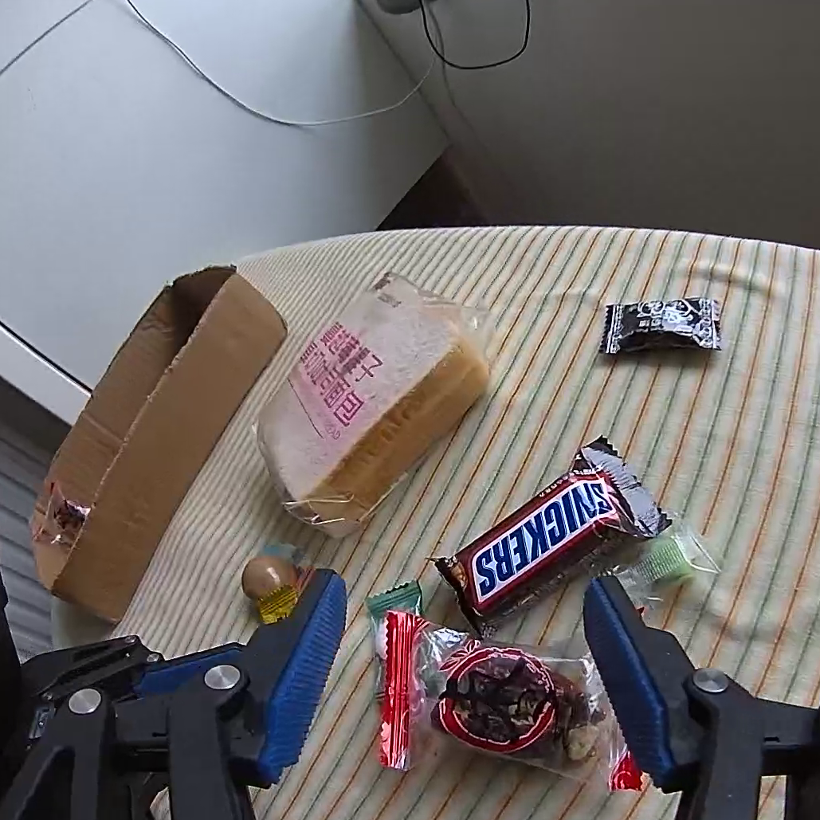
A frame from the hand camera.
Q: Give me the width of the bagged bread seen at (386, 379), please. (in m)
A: about 0.110 meters
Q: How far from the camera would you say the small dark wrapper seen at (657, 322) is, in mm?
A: about 185 millimeters
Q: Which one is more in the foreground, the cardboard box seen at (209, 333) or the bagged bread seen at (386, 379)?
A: the bagged bread
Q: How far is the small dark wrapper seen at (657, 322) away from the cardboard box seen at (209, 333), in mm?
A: about 262 millimeters
